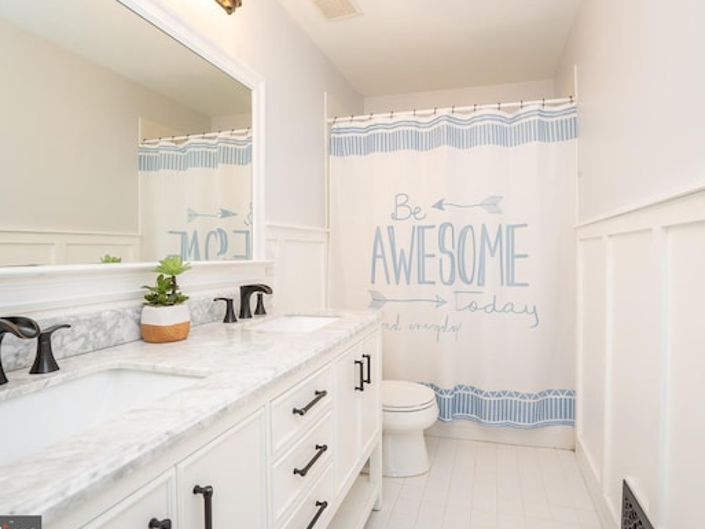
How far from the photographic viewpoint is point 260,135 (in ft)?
5.67

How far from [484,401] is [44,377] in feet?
6.56

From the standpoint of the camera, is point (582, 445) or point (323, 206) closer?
point (582, 445)

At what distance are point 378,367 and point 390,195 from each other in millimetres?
1124

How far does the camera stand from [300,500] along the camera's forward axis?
1011 mm

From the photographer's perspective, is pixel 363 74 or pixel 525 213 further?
pixel 363 74

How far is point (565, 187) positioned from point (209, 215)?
182 centimetres

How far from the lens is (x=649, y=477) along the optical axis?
40.9 inches

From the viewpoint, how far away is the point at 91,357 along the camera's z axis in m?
1.02

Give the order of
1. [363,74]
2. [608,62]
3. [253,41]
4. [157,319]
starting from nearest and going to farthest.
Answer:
[157,319]
[608,62]
[253,41]
[363,74]

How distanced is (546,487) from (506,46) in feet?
7.88

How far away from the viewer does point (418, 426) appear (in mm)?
1872

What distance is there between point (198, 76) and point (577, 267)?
1964 millimetres

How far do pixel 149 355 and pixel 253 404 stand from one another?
378mm

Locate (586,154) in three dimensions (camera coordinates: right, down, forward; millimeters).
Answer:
(1161, -545, 1802)

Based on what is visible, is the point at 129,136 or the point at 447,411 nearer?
the point at 129,136

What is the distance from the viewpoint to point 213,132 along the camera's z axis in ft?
5.08

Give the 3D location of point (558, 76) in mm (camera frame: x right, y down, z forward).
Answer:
(1387, -1264, 2439)

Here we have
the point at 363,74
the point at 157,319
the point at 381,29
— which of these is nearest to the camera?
the point at 157,319

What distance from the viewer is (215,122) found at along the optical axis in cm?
155

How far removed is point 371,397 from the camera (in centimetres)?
158

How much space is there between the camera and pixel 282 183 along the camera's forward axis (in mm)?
1951

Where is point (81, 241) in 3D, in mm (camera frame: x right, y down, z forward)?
(-697, -63, 1070)
